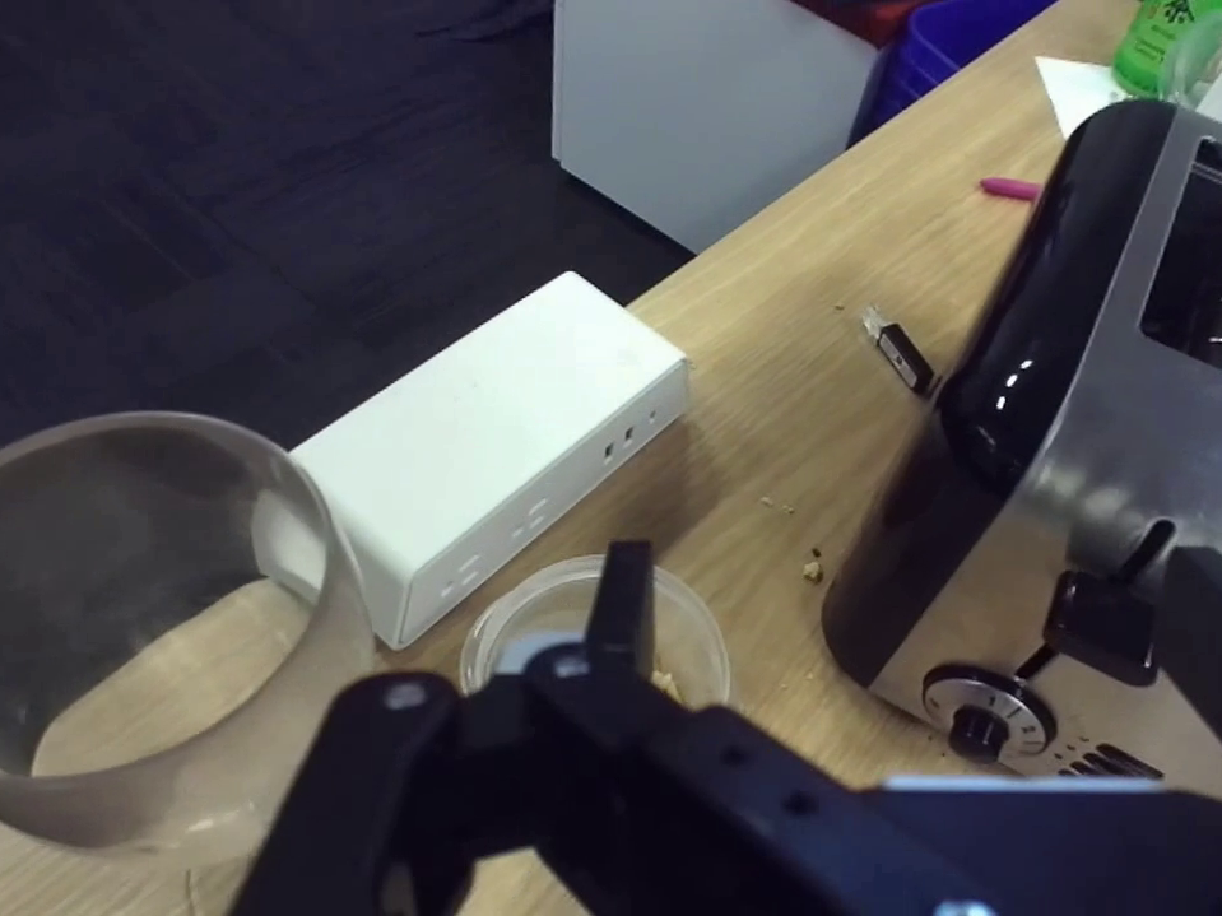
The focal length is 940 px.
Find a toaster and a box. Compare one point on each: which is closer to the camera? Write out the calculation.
Toaster: pixel (1199, 438), depth ≈ 28.3 cm
Box: pixel (498, 435), depth ≈ 38.5 cm
Depths: 28.3 < 38.5
Closer to the camera: toaster
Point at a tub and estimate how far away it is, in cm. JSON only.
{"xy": [692, 636], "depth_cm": 35.4}
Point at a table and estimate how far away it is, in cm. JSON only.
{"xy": [795, 419], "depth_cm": 49.3}
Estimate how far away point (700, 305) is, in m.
0.531
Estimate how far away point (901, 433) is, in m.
0.501
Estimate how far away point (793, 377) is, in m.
0.510
